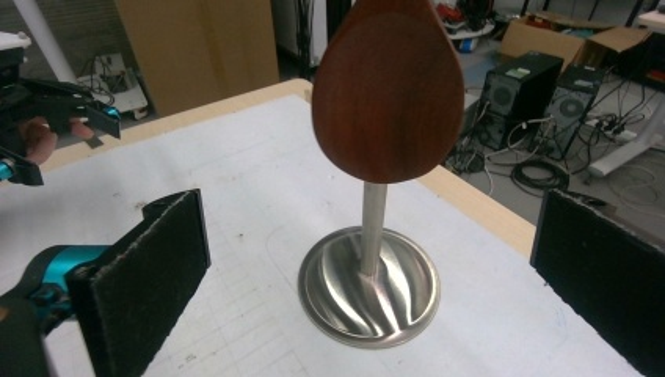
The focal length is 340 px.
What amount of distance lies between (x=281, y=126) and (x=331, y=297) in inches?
14.21

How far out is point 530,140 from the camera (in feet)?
5.19

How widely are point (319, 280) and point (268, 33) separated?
190.3 centimetres

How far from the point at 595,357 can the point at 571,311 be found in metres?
0.04

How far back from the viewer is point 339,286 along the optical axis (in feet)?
1.15

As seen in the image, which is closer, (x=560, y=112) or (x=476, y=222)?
(x=476, y=222)

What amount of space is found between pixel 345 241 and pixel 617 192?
1523mm

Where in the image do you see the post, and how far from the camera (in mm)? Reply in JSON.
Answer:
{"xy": [372, 228], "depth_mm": 301}

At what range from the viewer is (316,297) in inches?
13.51

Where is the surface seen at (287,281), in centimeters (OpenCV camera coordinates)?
(-4.7, 10.0, 36.3)

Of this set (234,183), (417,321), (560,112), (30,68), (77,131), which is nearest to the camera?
(417,321)

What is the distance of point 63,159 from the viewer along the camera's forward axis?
57.3 centimetres

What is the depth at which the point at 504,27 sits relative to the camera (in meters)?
2.73

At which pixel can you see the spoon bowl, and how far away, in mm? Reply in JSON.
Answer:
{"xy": [386, 87], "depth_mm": 159}

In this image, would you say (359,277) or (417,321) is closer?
(417,321)

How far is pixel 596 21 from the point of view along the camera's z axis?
2337 mm

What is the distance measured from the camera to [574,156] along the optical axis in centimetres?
157.7

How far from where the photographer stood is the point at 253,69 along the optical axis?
2.02 m

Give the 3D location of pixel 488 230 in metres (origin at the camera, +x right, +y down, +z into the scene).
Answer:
(0.190, 0.051, 0.413)
